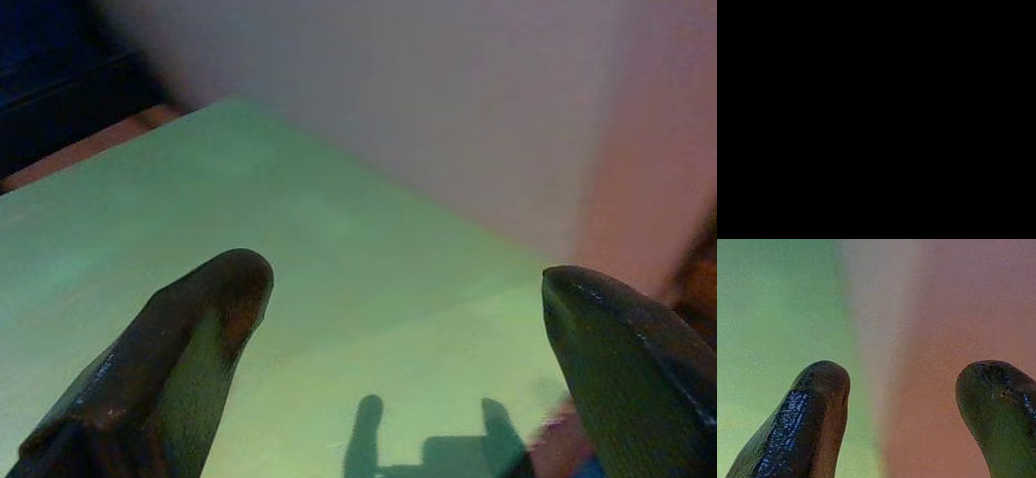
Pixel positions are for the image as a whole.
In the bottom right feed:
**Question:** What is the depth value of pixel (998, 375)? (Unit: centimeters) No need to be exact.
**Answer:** 9

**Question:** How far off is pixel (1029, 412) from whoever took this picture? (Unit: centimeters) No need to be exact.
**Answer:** 7

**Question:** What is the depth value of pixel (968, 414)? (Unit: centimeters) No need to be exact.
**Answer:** 10

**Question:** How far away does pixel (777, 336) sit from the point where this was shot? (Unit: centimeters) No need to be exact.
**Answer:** 34

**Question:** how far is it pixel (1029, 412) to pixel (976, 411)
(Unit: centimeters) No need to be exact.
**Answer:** 2

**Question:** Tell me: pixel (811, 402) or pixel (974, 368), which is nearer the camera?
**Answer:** pixel (811, 402)

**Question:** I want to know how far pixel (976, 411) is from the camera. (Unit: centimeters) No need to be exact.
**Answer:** 9

